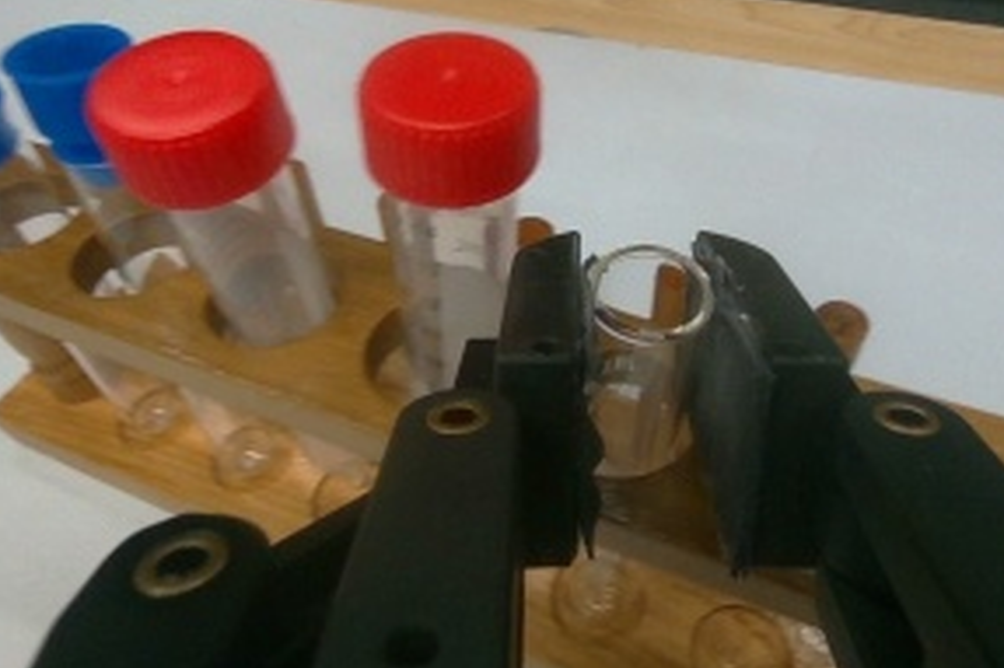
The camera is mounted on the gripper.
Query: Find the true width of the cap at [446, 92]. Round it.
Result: 2cm.
